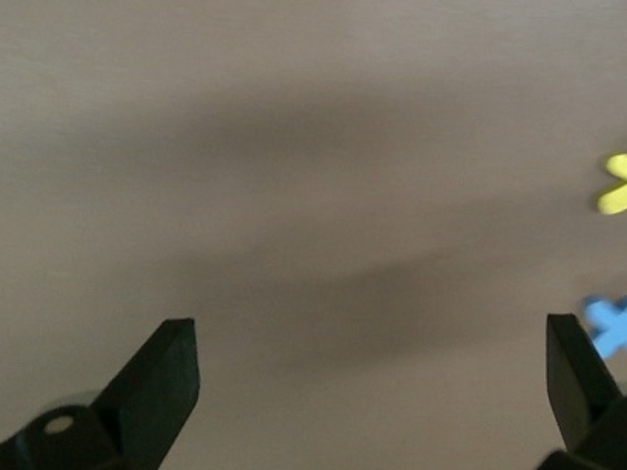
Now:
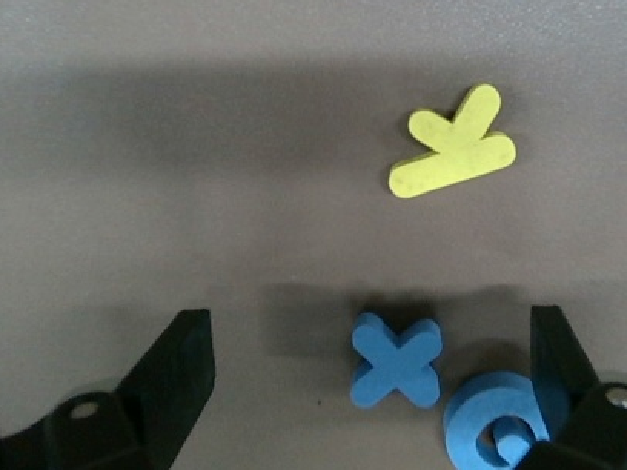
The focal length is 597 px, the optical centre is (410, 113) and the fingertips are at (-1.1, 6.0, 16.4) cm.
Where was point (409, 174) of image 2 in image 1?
[612, 198]
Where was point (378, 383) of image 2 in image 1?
[609, 341]
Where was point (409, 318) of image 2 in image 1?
[621, 294]
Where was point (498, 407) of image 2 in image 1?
out of view
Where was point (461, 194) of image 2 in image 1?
out of view
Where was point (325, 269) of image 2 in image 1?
[559, 269]
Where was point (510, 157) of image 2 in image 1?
out of view
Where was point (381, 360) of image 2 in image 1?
[608, 325]
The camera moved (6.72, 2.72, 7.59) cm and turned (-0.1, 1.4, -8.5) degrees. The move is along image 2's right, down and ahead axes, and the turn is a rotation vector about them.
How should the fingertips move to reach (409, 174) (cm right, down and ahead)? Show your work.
In image 1: (612, 198)
Lens distortion: small
With the camera's turn undone = (612, 198) rotated by (0.1, -1.4, 8.5) degrees = (581, 224)
Disparity in x = 581 - 409 = 172 px
Pixels from centre = 581 - 410 = 171 px
Depth = (focal length * move right - pixels from centre * move ahead) / disparity = (597 * 6.72 - 171 * 7.59) / 172 = (4011.84 - 1297.89) / 172 = 2713.95 / 172 = 15.8 cm
Right of the camera = (x - centre x) * depth / focal length = (409 - 410) * 15.8 / 597 = 0.0 cm
Down from the camera = (y - centre y) * depth / focal length = (174 - 113) * 15.8 / 597 = 1.6 cm
Offset = (right, down, depth) - fingertips = (0.0, 1.6, 15.8) - (-1.1, 6.0, 16.4) = (1.1, -4.4, -0.6) cm
Would the fingertips close on that exact spot? no
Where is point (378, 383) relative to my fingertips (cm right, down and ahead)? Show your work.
In image 1: (609, 341)
Lens distortion: small
With the camera's turn undone = (609, 341) rotated by (0.1, -1.4, 8.5) degrees = (557, 364)
Disparity in x = 557 - 378 = 179 px
Pixels from centre = 557 - 410 = 147 px
Depth = (focal length * move right - pixels from centre * move ahead) / disparity = (597 * 6.72 - 147 * 7.59) / 179 = (4011.84 - 1115.73) / 179 = 2896.11 / 179 = 16.2 cm
Right of the camera = (x - centre x) * depth / focal length = (378 - 410) * 16.2 / 597 = -0.9 cm
Down from the camera = (y - centre y) * depth / focal length = (383 - 113) * 16.2 / 597 = 7.3 cm
Offset = (right, down, depth) - fingertips = (-0.9, 7.3, 16.2) - (-1.1, 6.0, 16.4) = (0.2, 1.3, -0.2) cm
Would the fingertips close on that exact spot? maybe
